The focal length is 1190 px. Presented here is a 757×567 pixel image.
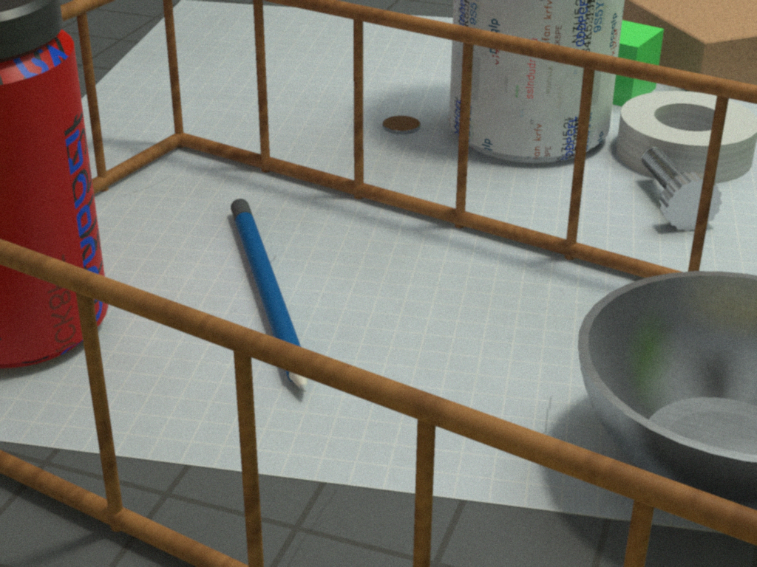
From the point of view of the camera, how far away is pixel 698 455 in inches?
12.47

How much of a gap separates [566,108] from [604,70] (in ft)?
0.335

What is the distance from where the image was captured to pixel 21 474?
13.95 inches

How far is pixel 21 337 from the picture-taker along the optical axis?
0.398 metres

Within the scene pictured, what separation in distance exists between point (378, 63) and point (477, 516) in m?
0.361

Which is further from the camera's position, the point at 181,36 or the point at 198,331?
the point at 181,36

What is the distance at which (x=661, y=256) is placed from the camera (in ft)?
1.569

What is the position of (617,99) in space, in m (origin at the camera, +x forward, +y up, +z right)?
(0.607, 0.094, 0.122)

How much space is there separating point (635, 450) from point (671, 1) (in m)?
0.390

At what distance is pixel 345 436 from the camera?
1.246 ft

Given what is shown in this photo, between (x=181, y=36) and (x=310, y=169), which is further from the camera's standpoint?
(x=181, y=36)

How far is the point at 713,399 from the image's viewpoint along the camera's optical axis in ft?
1.281

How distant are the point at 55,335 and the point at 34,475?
0.065 meters

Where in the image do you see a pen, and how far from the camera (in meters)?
(265, 280), 0.446 meters

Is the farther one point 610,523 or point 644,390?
point 644,390

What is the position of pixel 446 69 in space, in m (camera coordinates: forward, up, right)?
(0.649, 0.116, 0.037)

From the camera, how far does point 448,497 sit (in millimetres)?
356

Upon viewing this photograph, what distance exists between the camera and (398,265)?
0.471 meters
